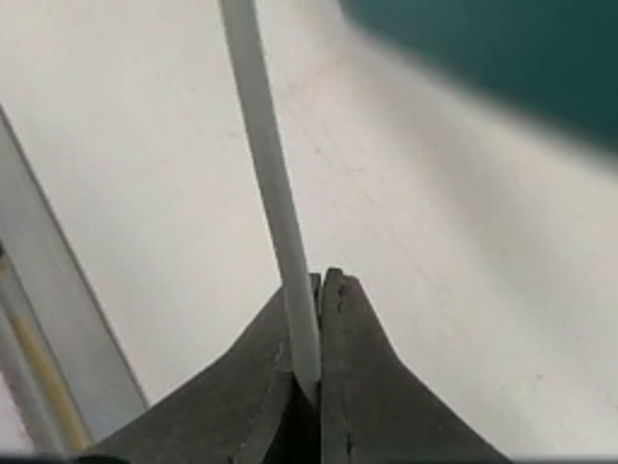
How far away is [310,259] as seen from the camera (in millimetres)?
310

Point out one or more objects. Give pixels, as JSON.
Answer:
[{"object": "thin white cord", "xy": [264, 85]}]

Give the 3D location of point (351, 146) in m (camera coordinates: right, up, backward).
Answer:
(0.015, 0.030, -0.326)

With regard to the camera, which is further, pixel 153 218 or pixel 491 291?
pixel 153 218

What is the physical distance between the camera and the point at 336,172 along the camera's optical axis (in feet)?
1.057

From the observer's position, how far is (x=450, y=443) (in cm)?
8.5

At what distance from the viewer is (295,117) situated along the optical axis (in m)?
0.334

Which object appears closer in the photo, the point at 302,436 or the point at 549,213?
the point at 302,436

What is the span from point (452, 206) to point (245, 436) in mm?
232

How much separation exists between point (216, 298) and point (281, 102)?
0.250 feet

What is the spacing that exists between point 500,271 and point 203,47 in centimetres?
14.1

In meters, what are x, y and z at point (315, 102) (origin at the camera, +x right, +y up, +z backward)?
(0.002, 0.046, -0.336)

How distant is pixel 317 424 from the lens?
93 millimetres

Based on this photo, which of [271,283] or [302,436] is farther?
[271,283]

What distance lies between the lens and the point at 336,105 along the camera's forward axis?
0.334 metres

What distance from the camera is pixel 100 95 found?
13.81 inches

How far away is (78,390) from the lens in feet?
1.000

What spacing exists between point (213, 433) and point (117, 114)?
27.3 cm
